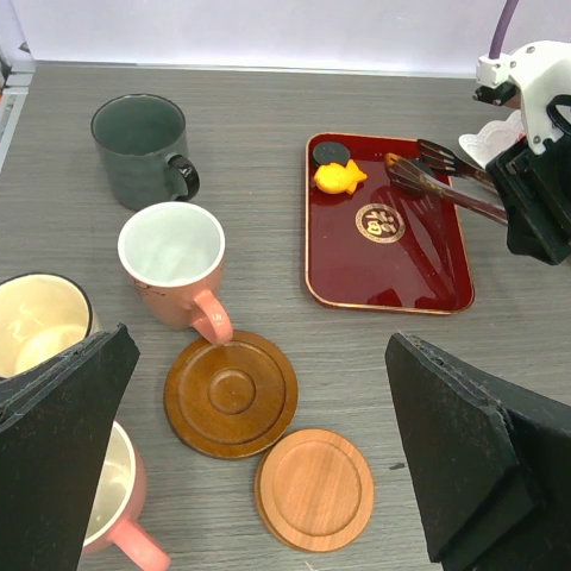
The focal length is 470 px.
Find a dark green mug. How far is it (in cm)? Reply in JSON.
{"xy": [137, 130], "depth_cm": 48.9}
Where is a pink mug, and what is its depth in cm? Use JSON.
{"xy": [170, 244], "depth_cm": 40.5}
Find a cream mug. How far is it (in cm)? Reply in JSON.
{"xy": [33, 315], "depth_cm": 37.3}
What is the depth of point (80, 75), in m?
0.61
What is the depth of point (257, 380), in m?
0.39
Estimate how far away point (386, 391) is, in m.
0.41
